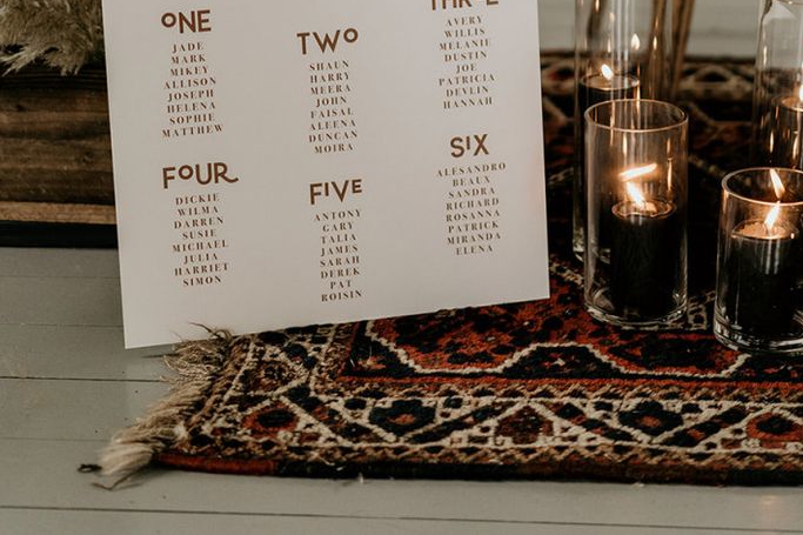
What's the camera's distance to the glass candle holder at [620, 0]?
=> 203.5 cm.
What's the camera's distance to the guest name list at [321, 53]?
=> 191.2 cm.
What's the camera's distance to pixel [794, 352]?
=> 190.8 cm.
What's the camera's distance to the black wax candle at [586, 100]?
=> 205.5 cm.
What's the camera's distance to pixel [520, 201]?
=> 197.0 cm.
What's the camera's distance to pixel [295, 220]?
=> 193.5 cm.
